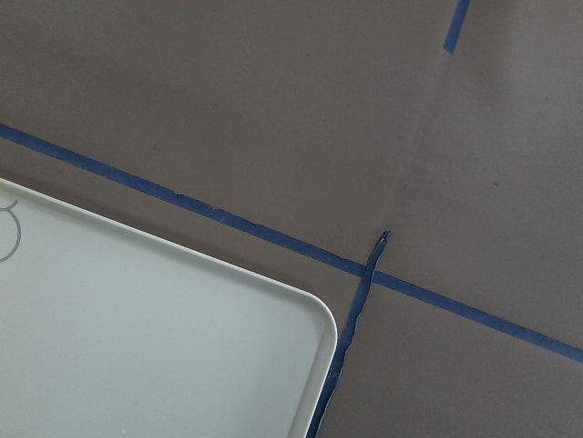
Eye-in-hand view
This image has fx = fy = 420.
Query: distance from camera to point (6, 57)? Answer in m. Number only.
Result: 0.333
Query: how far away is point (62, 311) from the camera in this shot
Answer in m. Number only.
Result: 0.316
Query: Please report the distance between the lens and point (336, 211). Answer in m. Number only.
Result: 0.345
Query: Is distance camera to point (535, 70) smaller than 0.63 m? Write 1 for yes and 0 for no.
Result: 1
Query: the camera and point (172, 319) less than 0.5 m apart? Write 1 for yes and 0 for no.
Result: 1
